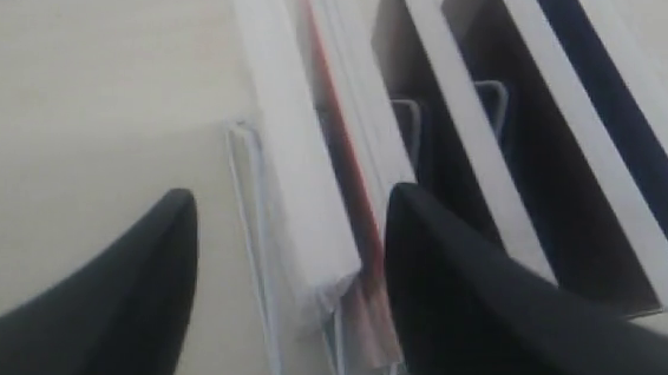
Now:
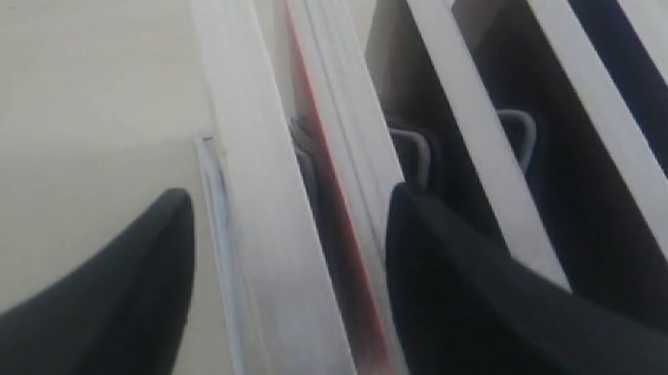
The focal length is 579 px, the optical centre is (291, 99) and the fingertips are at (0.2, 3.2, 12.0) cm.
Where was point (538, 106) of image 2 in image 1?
[511, 78]
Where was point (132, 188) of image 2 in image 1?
[170, 168]
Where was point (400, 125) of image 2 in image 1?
[399, 96]
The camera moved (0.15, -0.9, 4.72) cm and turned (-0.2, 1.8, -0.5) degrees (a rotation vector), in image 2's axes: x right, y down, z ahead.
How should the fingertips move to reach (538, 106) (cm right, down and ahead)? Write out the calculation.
Same point in image 1: (511, 78)
Lens distortion: small
Without the rotation = (511, 78) rotated by (0.2, -1.8, 0.5) degrees = (491, 78)
Parallax in x = 491 - 538 = -47 px
Pixels from centre = 491 - 291 = 200 px
Depth = (focal length * move right - pixels from centre * move ahead) / parallax = (579 * 0.15 - 200 * 4.72) / (-47) = (86.85 - 944) / (-47) = -857.15 / (-47) = 18.2 cm
Right of the camera = (x - centre x) * depth / focal length = (538 - 291) * 18.2 / 579 = 7.8 cm
Down from the camera = (y - centre y) * depth / focal length = (106 - 99) * 18.2 / 579 = 0.2 cm
From the fingertips = (right, down, depth) - fingertips = (7.8, 0.2, 18.2) - (0.2, 3.2, 12.0) = (7.6, -3.0, 6.2) cm
Would the fingertips close on that exact spot? no
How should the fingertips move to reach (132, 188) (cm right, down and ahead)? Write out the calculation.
Same point in image 1: (170, 168)
Lens distortion: small
Without the rotation = (170, 168) rotated by (0.2, -1.8, 0.5) degrees = (150, 165)
Parallax in y = 165 - 188 = -23 px
Pixels from centre = 165 - 99 = 66 px
Depth = (focal length * move down - pixels from centre * move ahead) / parallax = (579 * (-0.9) - 66 * 4.72) / (-23) = (-521.1 - 311.52) / (-23) = -832.62 / (-23) = 36.2 cm
Right of the camera = (x - centre x) * depth / focal length = (132 - 291) * 36.2 / 579 = -9.9 cm
Down from the camera = (y - centre y) * depth / focal length = (188 - 99) * 36.2 / 579 = 5.6 cm
From the fingertips = (right, down, depth) - fingertips = (-9.9, 5.6, 36.2) - (0.2, 3.2, 12.0) = (-10.1, 2.4, 24.2) cm
Would the fingertips close on that exact spot? no
